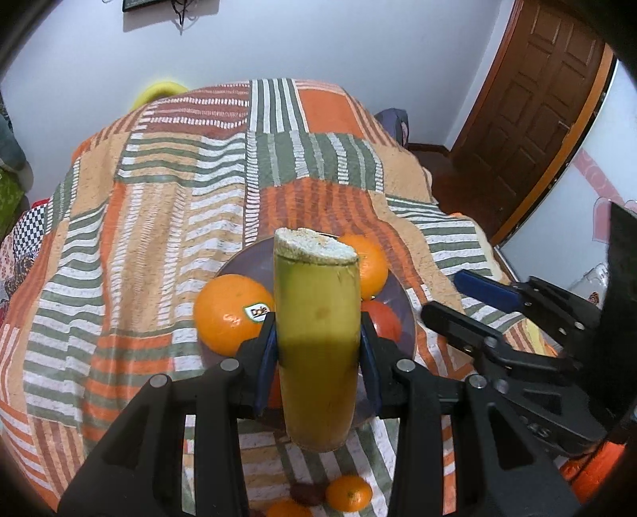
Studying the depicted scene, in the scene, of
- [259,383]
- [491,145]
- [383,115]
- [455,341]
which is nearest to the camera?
[259,383]

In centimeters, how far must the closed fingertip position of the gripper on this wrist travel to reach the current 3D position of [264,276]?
10.9

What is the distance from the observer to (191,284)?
0.206 metres

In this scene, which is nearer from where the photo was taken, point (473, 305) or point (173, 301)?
point (173, 301)

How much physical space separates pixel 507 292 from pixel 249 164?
0.331 metres

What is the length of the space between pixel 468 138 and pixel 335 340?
219.0 centimetres

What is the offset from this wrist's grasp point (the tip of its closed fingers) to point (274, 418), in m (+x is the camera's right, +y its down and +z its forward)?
(-0.034, 0.089, 0.024)

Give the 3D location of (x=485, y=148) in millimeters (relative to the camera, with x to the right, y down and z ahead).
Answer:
(1318, -861, 1483)

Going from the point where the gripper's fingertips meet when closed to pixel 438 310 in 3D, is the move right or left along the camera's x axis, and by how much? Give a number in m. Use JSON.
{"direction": "right", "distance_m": 0.067}

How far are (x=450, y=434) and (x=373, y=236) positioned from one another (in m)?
0.235

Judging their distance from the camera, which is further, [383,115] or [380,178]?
[383,115]

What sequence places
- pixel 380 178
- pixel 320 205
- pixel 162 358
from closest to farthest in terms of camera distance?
pixel 162 358
pixel 320 205
pixel 380 178

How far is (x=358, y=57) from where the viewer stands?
0.969 meters

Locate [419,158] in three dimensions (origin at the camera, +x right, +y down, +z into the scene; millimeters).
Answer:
(791, -781, 1718)

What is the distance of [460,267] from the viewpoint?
0.279 m

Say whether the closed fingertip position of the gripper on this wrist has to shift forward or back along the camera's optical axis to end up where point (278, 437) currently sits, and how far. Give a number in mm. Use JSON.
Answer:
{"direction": "forward", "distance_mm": 23}

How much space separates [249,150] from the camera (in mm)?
328

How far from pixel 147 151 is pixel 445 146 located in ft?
7.394

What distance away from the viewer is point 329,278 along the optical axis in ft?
0.275

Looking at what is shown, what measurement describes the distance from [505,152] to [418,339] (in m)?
1.919

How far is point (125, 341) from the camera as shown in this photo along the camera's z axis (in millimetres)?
163

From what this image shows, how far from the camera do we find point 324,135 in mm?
378

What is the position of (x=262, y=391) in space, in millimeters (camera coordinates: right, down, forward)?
(-19, 45, 72)

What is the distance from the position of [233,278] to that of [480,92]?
85.62 inches

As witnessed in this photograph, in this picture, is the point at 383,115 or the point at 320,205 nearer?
the point at 320,205

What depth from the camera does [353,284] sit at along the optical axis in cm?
9.1

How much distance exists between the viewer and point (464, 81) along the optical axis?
1274 millimetres
